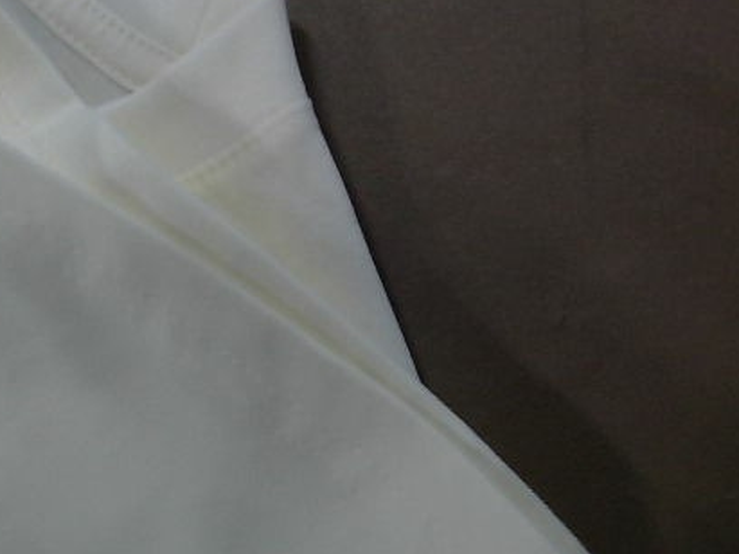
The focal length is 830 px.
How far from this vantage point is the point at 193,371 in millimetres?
159

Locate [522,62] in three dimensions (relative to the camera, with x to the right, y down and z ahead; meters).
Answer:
(0.028, -0.040, 0.156)

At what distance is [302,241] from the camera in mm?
159

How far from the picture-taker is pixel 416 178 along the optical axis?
0.521ft

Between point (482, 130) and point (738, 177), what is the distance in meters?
0.045

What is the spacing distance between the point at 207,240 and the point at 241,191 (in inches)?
0.48

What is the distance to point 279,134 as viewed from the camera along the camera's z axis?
161 millimetres

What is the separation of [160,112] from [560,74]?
7.7cm

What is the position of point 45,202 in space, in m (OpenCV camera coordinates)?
(-0.064, -0.015, 0.161)

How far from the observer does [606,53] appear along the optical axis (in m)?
0.153

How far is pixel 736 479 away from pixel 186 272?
105mm

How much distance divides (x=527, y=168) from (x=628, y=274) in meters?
0.026

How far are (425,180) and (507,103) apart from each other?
2.1cm

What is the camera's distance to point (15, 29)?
0.174 meters

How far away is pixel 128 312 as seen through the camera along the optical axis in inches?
6.27

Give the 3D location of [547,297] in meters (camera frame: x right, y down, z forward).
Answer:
(0.032, 0.004, 0.153)

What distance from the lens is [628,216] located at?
0.496 ft

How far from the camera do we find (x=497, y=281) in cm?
15.5
